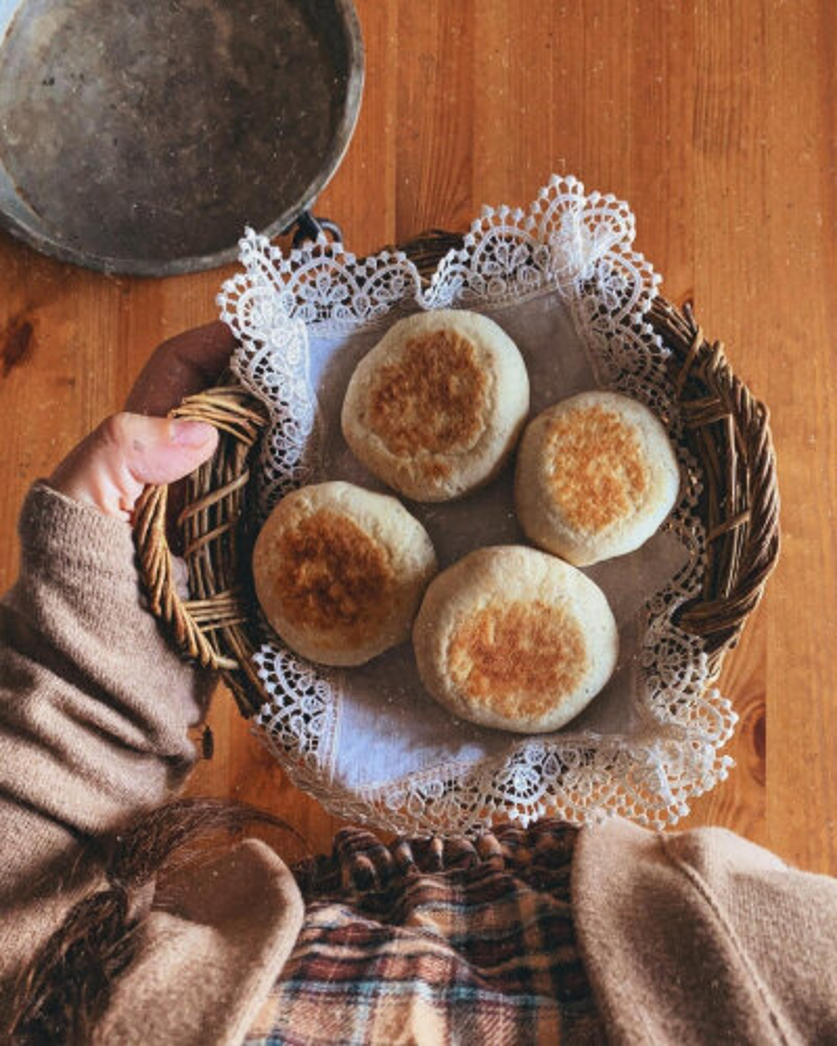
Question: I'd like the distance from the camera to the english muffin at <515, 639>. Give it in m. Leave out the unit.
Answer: 0.716

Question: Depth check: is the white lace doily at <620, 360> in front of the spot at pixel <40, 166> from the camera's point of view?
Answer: Yes

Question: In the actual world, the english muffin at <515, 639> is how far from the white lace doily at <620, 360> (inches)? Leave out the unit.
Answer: 5.5

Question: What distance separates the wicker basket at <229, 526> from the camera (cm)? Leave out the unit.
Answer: 74.0

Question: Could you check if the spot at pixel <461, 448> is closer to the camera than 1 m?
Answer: Yes

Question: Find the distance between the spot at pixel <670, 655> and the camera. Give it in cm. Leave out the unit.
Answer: 71.7

